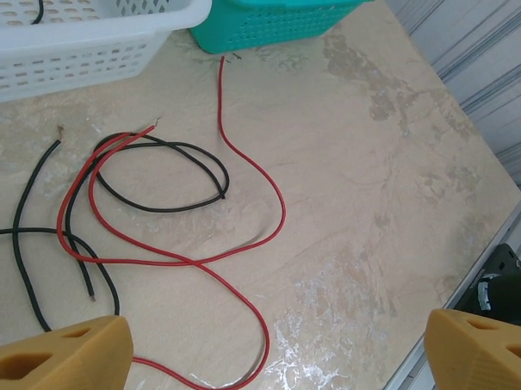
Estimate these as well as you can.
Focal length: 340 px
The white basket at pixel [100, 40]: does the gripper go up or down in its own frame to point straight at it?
Up.
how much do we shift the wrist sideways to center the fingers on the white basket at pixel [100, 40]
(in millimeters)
106 mm left.
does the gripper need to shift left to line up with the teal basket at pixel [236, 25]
Yes.
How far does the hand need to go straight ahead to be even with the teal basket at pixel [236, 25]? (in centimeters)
Around 28.8 cm.
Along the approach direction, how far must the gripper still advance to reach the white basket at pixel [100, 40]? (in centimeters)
Around 15.4 cm.
